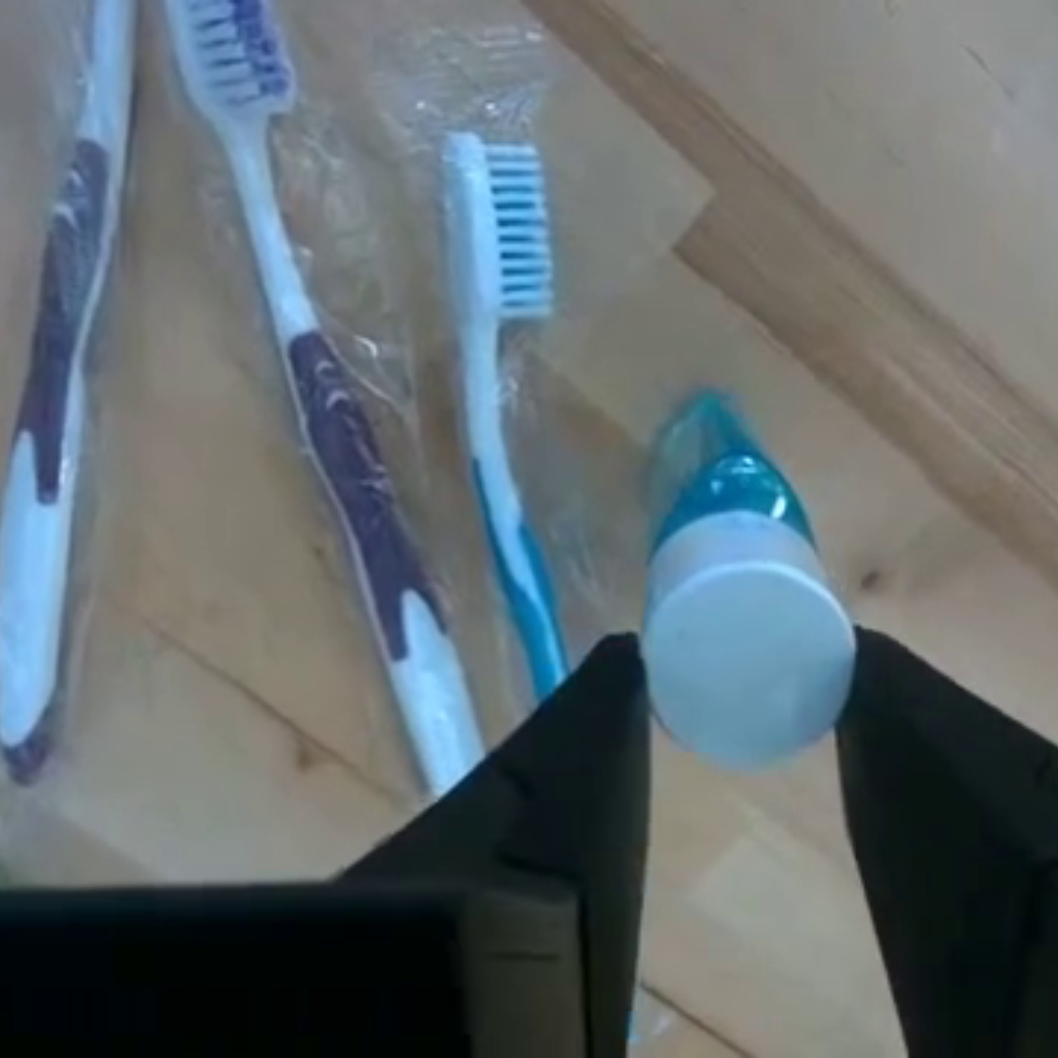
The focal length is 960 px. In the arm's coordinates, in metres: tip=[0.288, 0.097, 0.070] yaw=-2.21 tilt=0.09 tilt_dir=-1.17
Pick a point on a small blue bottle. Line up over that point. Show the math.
Small blue bottle: pixel (733, 601)
Where the gripper would land: (761, 683)
Offset right in the image ~ -0.004 m
Offset up in the image ~ 0.013 m
Image right, in the arm's axes = (cos(yaw), sin(yaw)) = (cos(-2.21), sin(-2.21)) = (-0.597, -0.803)
Image up, in the arm's axes = (-sin(yaw), cos(yaw)) = (0.803, -0.597)
Move = offset right * image right + offset up * image up = -0.004 * (-0.597, -0.803) + 0.013 * (0.803, -0.597) = (0.013, -0.005) m
Target = tip + move = (0.288, 0.097) + (0.013, -0.005) = (0.301, 0.092) m
Length of the move = sqrt(0.013**2 + (-0.005)**2) = 0.014 m
Lined up to begin with (within 0.02 m)? 0.014 < 0.02, so yes
